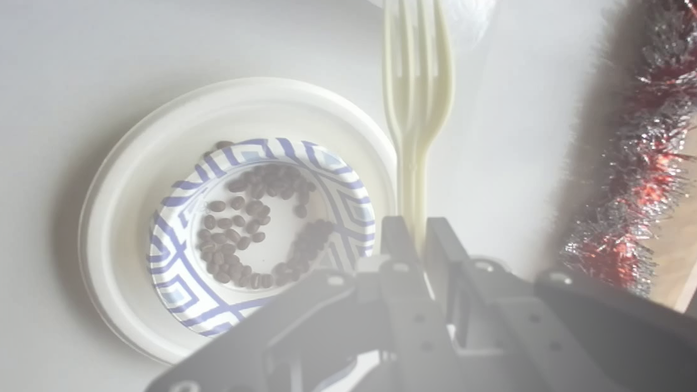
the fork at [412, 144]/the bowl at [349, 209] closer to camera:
the fork
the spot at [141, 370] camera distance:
341 millimeters
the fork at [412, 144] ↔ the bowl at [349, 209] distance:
152 millimeters
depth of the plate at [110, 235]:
272 millimeters
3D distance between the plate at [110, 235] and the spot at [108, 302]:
47 millimeters
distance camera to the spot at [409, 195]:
175 millimeters
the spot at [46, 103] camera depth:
254 millimeters
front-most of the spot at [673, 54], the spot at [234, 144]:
the spot at [234, 144]
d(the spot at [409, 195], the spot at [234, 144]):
134 millimeters
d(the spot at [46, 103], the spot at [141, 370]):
202 millimeters
